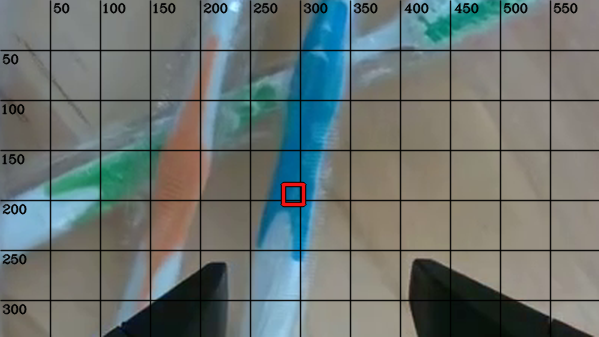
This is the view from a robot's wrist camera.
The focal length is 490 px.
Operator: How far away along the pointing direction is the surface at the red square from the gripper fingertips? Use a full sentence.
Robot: The forward offset of the surface at the red square from the gripper's fingertips along the gripper's axis is 1.9 cm.
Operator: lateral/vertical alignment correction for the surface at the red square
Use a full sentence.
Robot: To center the surface at the red square on the tool axis, the gripper moves 0.8 cm left and 1.5 cm up.
